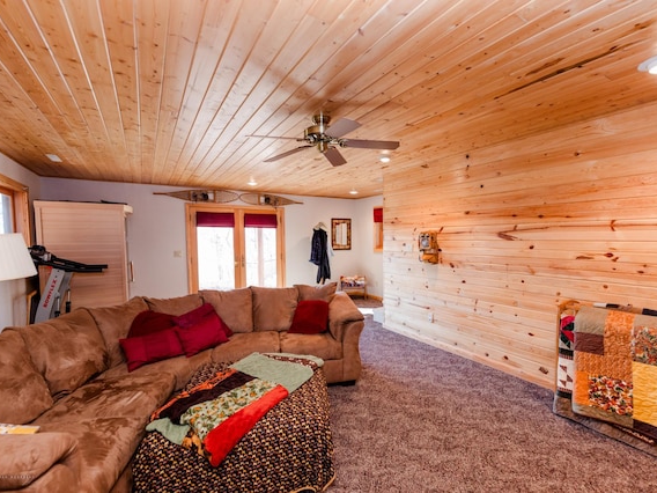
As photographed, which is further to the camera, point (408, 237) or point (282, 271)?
point (282, 271)

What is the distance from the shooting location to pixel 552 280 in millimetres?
2815

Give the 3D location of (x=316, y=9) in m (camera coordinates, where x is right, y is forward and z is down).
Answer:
(-0.05, 1.28, -0.96)

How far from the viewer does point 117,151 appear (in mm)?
3374

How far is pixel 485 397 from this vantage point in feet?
9.02

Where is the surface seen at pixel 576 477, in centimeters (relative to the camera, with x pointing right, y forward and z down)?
(148, 183, 138)

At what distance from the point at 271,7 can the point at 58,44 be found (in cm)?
107

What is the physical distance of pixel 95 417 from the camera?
1823mm

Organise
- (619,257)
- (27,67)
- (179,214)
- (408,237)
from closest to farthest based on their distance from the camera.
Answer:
(27,67)
(619,257)
(408,237)
(179,214)

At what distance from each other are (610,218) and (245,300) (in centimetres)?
340

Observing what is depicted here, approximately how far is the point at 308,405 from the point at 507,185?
9.17ft

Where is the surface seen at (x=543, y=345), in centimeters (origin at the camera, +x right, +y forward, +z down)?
(201, 288, 93)

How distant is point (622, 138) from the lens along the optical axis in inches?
92.8

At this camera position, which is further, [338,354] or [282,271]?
[282,271]

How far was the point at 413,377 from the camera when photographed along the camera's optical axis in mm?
3159

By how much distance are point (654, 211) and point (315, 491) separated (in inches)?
117

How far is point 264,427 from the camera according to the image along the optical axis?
1.76m

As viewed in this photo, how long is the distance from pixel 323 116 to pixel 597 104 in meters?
2.01

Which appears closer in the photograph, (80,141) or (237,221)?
(80,141)

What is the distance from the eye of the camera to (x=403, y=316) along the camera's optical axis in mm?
4503

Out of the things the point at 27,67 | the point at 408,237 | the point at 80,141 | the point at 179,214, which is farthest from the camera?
the point at 179,214

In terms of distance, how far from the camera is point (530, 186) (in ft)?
9.71

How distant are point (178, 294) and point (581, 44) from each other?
6.10 meters
